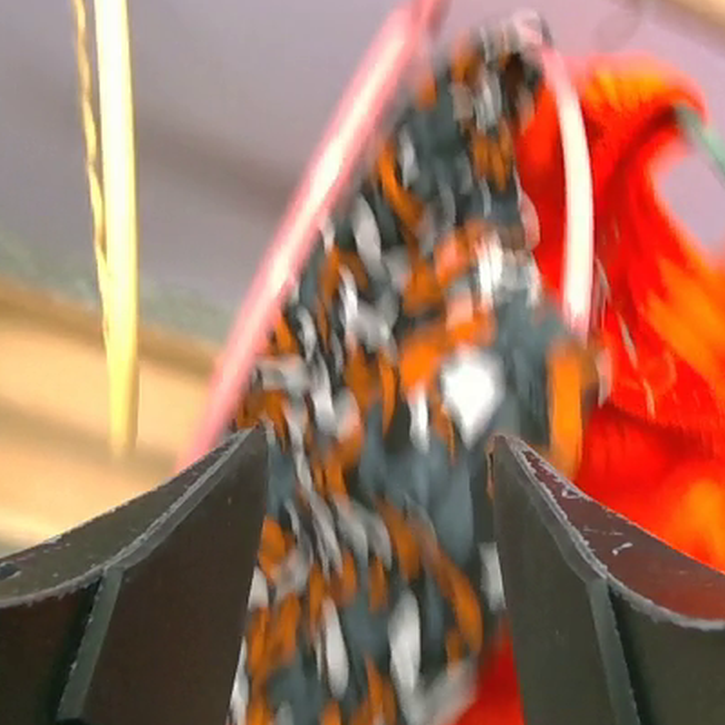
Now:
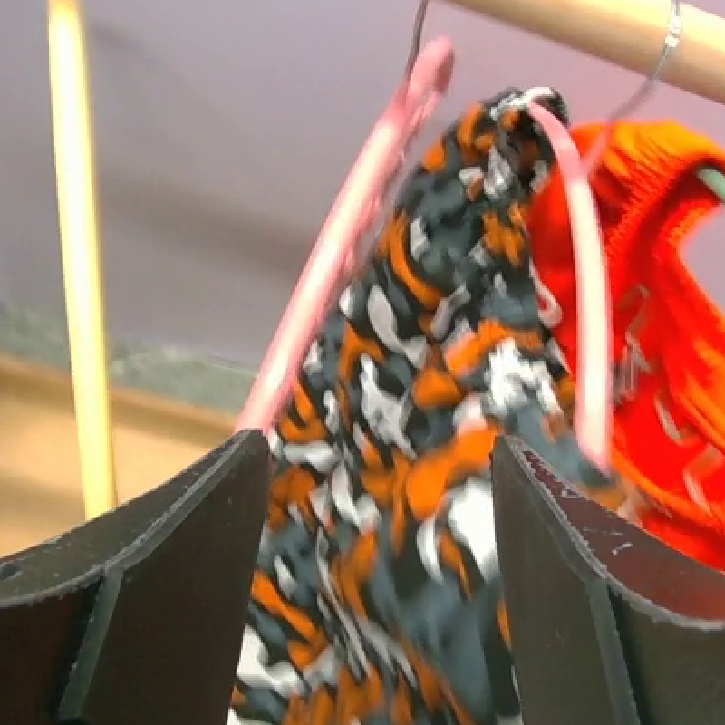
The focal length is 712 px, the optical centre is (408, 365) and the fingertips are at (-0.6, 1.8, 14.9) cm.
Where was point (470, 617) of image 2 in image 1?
[453, 477]
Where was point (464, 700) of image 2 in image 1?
[448, 546]
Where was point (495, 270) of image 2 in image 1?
[481, 189]
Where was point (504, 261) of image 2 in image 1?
[492, 180]
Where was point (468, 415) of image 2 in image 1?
[455, 313]
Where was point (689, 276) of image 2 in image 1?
[658, 202]
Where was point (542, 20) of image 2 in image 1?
out of view
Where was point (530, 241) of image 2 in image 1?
[516, 161]
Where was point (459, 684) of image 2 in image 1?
[442, 532]
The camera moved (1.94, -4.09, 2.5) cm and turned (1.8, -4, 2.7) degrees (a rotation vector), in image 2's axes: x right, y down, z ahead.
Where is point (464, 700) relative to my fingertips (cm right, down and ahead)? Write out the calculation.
Same point in image 1: (448, 546)
Lens distortion: small
Corrected for the turn = (448, 546) rotated by (-1.8, 4, -2.7) degrees = (508, 568)
Shift in y = 568 - 700 = -132 px
Pixels from centre = 568 - 365 = 203 px
Depth = (focal length * move down - pixels from centre * move ahead) / shift = (712 * (-4.09) - 203 * 2.5) / (-132) = (-2912.08 - 507.5) / (-132) = -3419.58 / (-132) = 25.9 cm
Right of the camera = (x - centre x) * depth / focal length = (464 - 408) * 25.9 / 712 = 2.0 cm
Down from the camera = (y - centre y) * depth / focal length = (700 - 365) * 25.9 / 712 = 12.2 cm
Offset = (right, down, depth) - fingertips = (2.0, 12.2, 25.9) - (-0.6, 1.8, 14.9) = (2.6, 10.4, 11.0) cm
Is that point where the fingertips would close? no
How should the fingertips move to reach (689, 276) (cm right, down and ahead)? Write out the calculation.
Same point in image 1: (658, 202)
Lens distortion: small
Corrected for the turn = (658, 202) rotated by (-1.8, 4, -2.7) degrees = (706, 208)
Shift in y = 208 - 276 = -68 px
Pixels from centre = 208 - 365 = -157 px
Depth = (focal length * move down - pixels from centre * move ahead) / shift = (712 * (-4.09) - (-157) * 2.5) / (-68) = (-2912.08 - (-392.5)) / (-68) = -2519.58 / (-68) = 37.1 cm
Right of the camera = (x - centre x) * depth / focal length = (689 - 408) * 37.1 / 712 = 14.6 cm
Down from the camera = (y - centre y) * depth / focal length = (276 - 365) * 37.1 / 712 = -4.6 cm
Offset = (right, down, depth) - fingertips = (14.6, -4.6, 37.1) - (-0.6, 1.8, 14.9) = (15.2, -6.4, 22.2) cm
Is that point where the fingertips would close? no
